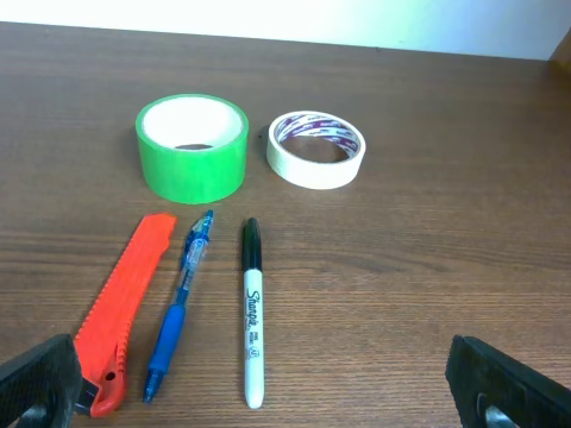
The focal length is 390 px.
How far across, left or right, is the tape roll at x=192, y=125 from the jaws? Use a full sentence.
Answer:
Measured left/right from the fingertips, the tape roll at x=192, y=125 sits 71 mm to the left.
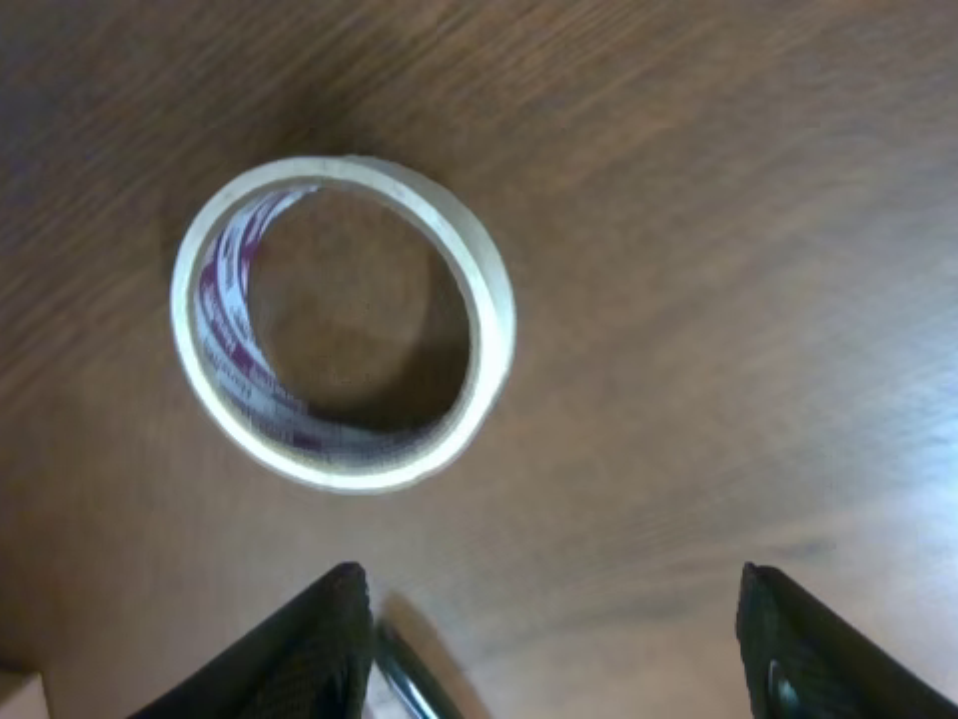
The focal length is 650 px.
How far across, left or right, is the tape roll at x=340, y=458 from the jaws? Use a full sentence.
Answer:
Measured left/right from the fingertips, the tape roll at x=340, y=458 sits 64 mm to the left.
